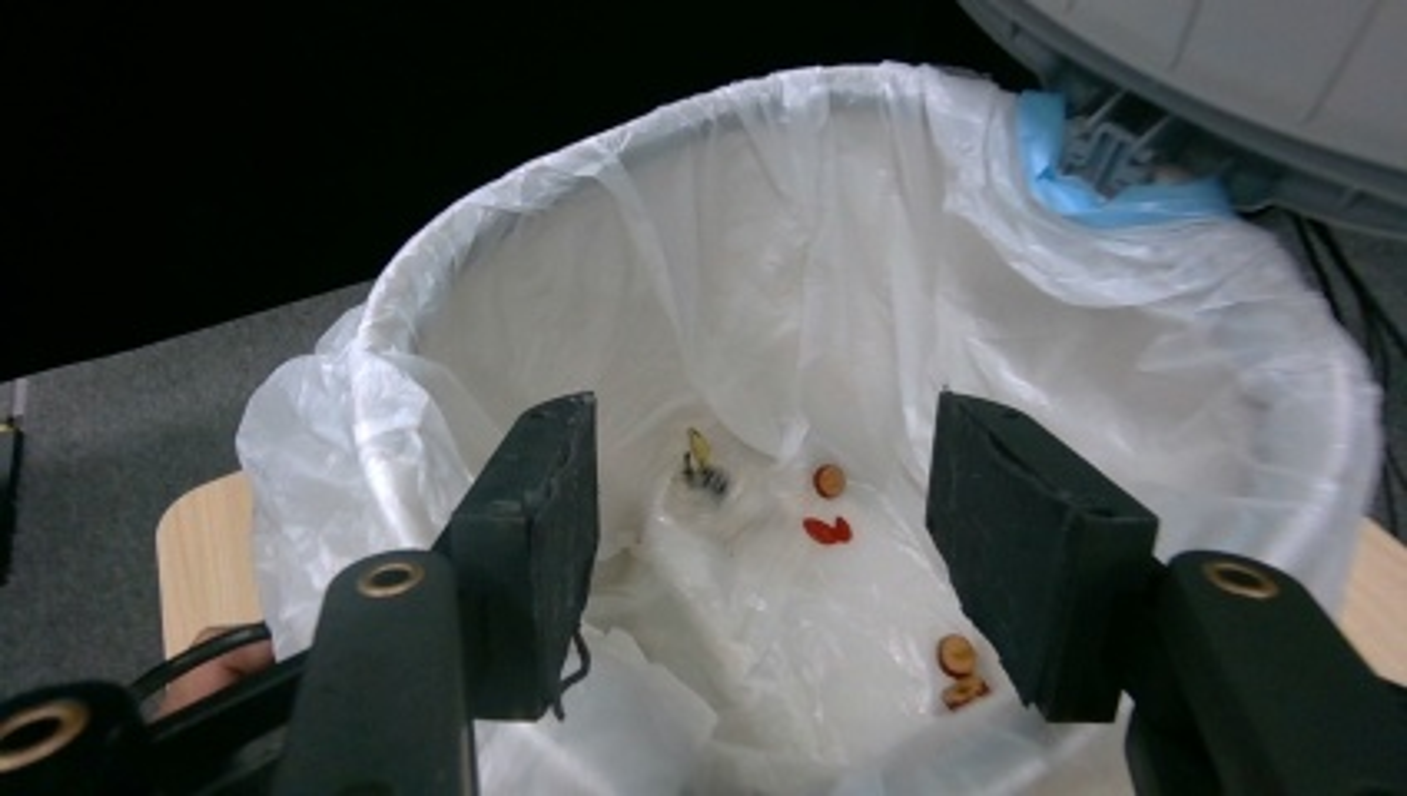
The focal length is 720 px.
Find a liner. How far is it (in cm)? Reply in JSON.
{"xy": [798, 250], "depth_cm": 26.7}
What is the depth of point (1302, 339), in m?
0.157
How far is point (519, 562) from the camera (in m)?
0.071
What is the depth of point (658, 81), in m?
1.203
